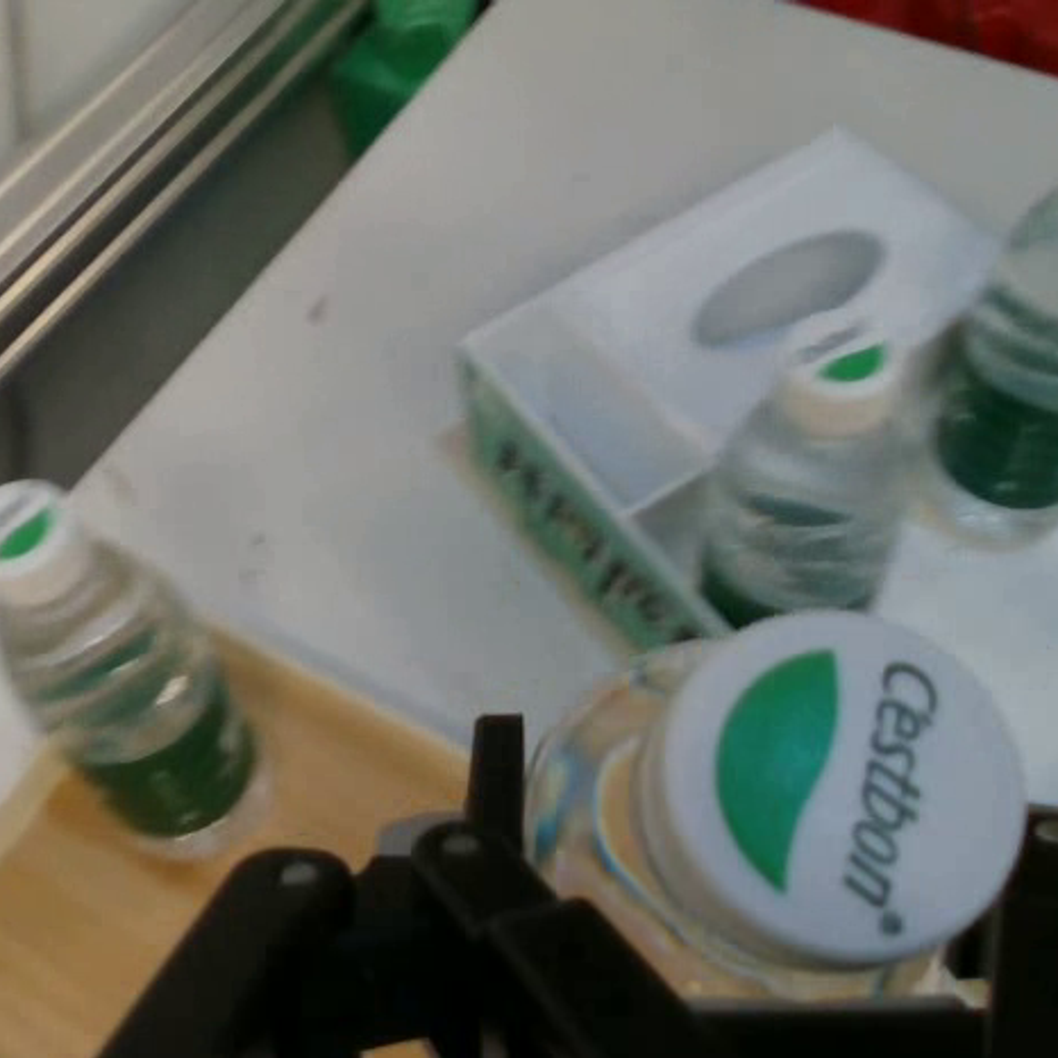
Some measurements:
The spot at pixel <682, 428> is eight centimetres above the table.
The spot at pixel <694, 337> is seven centimetres above the table.
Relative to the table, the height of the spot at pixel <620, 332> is eight centimetres.
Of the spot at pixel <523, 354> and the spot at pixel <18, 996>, the spot at pixel <18, 996> is lower.
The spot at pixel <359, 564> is zero centimetres above the table.
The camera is forty-nine centimetres above the table.
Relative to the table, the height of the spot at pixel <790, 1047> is thirty-seven centimetres.
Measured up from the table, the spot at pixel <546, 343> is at six centimetres.
